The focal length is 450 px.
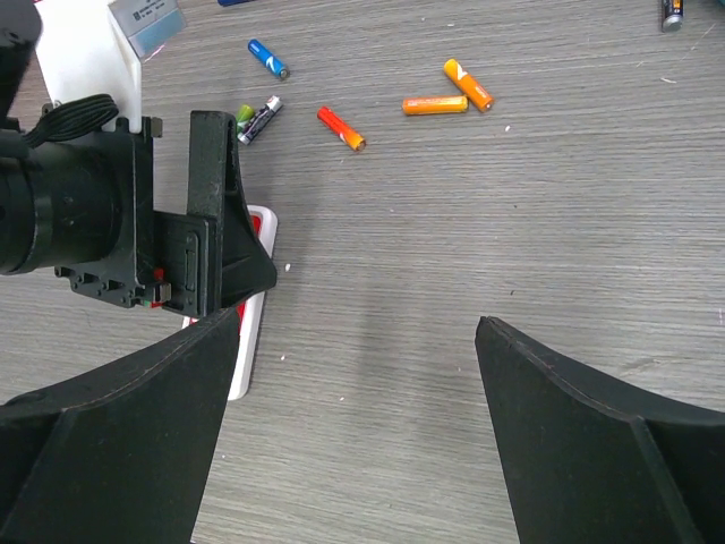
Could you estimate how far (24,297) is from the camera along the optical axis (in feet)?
1.22

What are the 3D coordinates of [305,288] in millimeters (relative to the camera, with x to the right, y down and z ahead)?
(-40, 11, 302)

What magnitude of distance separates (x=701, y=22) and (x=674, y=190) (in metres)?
0.11

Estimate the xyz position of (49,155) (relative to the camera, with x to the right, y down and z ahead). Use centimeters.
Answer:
(-13.0, -4.8, 18.1)

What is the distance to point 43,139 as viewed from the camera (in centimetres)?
18.0

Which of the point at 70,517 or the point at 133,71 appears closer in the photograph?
the point at 70,517

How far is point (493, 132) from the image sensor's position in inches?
11.29

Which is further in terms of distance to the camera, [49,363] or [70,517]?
[49,363]

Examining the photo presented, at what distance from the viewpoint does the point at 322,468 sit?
0.28 meters

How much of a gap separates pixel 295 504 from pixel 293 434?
4.2cm

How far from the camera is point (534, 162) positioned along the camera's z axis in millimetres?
276

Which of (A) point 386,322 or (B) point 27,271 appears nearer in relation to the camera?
(B) point 27,271

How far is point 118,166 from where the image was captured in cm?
19.9

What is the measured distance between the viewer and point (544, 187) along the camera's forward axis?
271mm

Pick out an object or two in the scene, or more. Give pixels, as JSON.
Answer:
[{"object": "remote", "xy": [252, 306]}]

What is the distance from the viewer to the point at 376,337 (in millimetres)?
283

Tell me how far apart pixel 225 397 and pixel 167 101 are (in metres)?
0.32

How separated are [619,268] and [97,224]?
0.888ft
